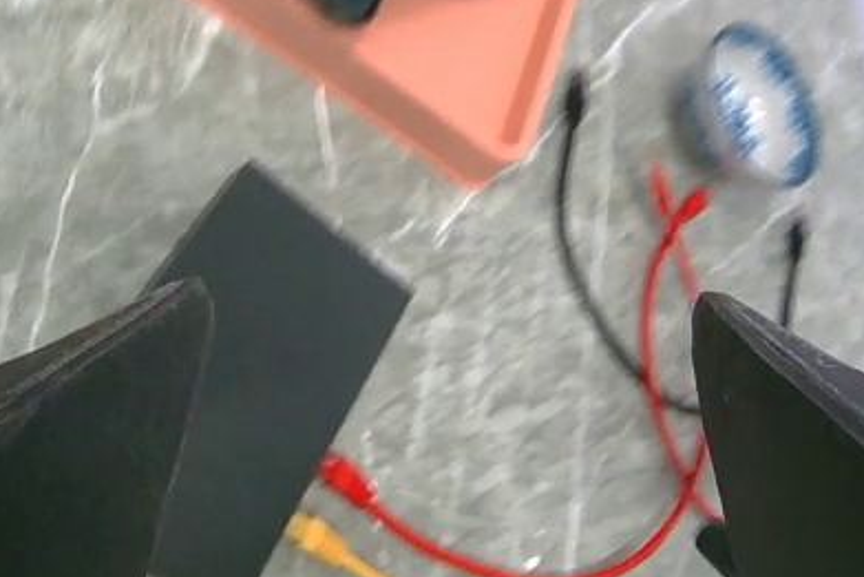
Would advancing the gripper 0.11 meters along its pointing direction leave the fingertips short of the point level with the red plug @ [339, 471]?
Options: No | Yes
No
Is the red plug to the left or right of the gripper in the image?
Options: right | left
left
